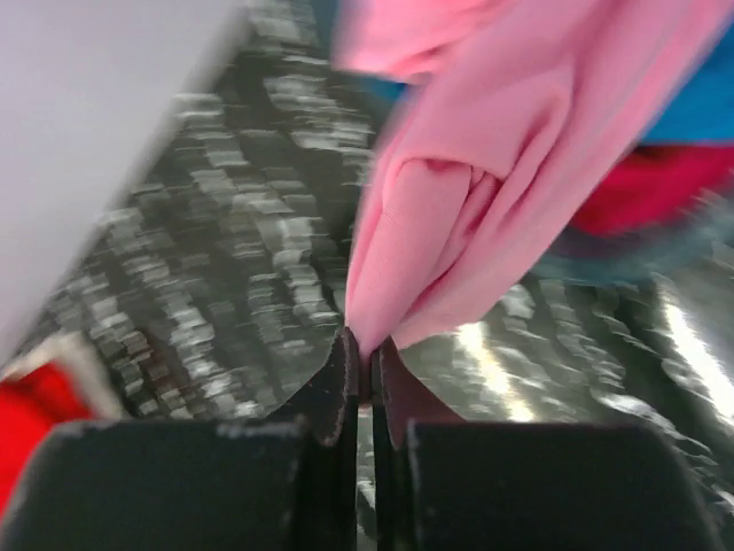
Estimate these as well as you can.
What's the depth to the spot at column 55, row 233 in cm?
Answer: 56.2
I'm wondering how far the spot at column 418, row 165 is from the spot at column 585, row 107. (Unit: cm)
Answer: 6.2
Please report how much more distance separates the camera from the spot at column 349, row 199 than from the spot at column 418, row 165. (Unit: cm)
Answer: 27.5
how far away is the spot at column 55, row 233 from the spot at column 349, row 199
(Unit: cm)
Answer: 40.6
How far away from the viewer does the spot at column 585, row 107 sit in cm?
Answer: 15.0
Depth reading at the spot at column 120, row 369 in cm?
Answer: 67.6
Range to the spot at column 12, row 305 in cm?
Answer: 66.4
